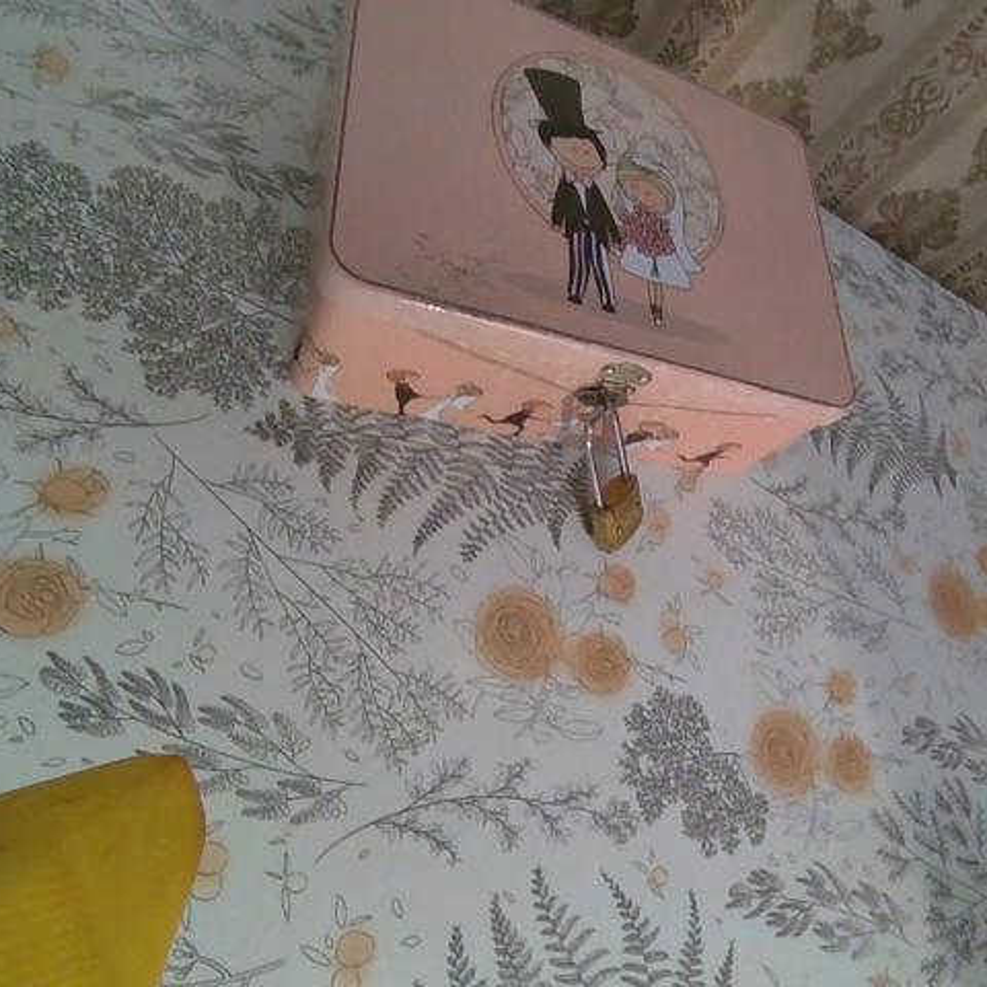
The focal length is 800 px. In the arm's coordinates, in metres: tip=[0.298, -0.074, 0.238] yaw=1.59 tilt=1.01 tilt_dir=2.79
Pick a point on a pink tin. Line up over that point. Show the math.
Pink tin: at (576, 229)
Where the gripper would land: (269, 856)
Error right in the picture ≈ 0.068 m
Error up in the picture ≈ 0.231 m
Picture right, in the arm's axes = (cos(yaw), sin(yaw)) = (cos(1.59), sin(1.59)) = (-0.019, 1.000)
Picture up, in the arm's axes = (-sin(yaw), cos(yaw)) = (-1.000, -0.019)
Move = error right × picture right + error up × picture up = 0.068 × (-0.019, 1.000) + 0.231 × (-1.000, -0.019) = (-0.232, 0.064) m
Target = tip + move = (0.298, -0.074) + (-0.232, 0.064) = (0.066, -0.010) m
Length of the move = √((-0.232)² + 0.064²) = 0.241 m
Already lined up (within 0.02 m)? 0.241 ≥ 0.02, so no
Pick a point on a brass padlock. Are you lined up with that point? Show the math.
Brass padlock: at (615, 508)
Where the gripper would land: (269, 856)
Error right in the picture ≈ 0.122 m
Error up in the picture ≈ 0.144 m
Picture right, in the arm's axes = (cos(yaw), sin(yaw)) = (cos(1.59), sin(1.59)) = (-0.019, 1.000)
Picture up, in the arm's axes = (-sin(yaw), cos(yaw)) = (-1.000, -0.019)
Move = error right × picture right + error up × picture up = 0.122 × (-0.019, 1.000) + 0.144 × (-1.000, -0.019) = (-0.146, 0.119) m
Target = tip + move = (0.298, -0.074) + (-0.146, 0.119) = (0.152, 0.045) m
Length of the move = √((-0.146)² + 0.119²) = 0.188 m
Lined up (within 0.02 m)? 0.188 ≥ 0.02, so no
